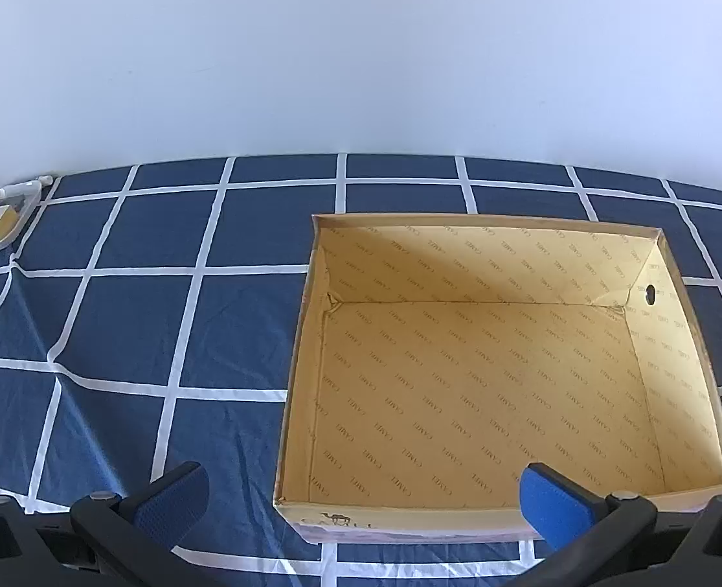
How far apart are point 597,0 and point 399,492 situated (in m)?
0.577

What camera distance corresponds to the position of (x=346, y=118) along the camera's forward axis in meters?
0.630

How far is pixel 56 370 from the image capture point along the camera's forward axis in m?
0.441

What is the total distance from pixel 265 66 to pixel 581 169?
45.0cm

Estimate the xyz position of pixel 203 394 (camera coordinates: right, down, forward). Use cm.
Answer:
(-14.8, 9.2, 42.5)

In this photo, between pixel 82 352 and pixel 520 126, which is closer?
pixel 82 352

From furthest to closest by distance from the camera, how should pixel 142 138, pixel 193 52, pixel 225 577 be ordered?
pixel 142 138 > pixel 193 52 > pixel 225 577

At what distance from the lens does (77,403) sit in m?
0.416

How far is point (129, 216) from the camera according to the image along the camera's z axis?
0.599m

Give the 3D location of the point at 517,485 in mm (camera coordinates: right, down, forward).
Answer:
(127, 152, 351)

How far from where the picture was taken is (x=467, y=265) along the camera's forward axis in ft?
1.445

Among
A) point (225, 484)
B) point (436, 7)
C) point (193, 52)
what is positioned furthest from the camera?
point (193, 52)

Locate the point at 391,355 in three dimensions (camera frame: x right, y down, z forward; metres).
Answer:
(0.028, 0.056, 0.436)

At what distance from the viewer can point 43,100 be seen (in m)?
0.611

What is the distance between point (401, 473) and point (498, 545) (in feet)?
0.323

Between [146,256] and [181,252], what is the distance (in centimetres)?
4.8

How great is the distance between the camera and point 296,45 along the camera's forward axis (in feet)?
1.813

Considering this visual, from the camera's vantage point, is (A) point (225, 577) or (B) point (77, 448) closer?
(A) point (225, 577)

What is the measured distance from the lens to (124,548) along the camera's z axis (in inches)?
2.70

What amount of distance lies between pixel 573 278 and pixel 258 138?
470mm

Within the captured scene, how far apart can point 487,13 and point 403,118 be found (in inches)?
7.40

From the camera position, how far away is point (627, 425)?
1.219ft

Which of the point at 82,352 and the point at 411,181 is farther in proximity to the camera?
the point at 411,181
